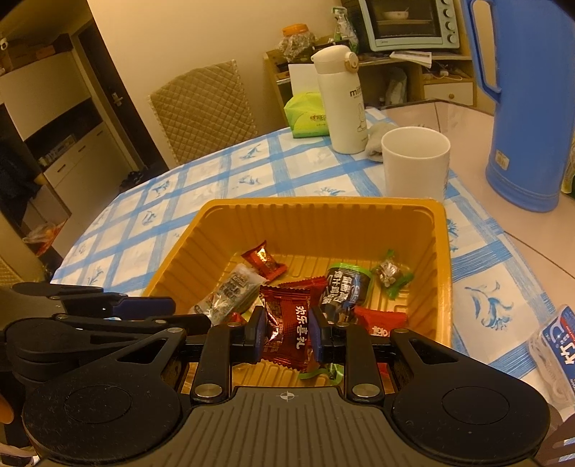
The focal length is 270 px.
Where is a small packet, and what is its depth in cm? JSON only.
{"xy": [258, 257], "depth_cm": 30.1}
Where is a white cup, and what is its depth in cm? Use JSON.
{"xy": [424, 161], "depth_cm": 24.4}
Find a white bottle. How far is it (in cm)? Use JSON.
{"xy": [336, 64], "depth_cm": 32.9}
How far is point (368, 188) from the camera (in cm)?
36.5
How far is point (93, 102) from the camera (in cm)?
214.7
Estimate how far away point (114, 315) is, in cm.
16.7
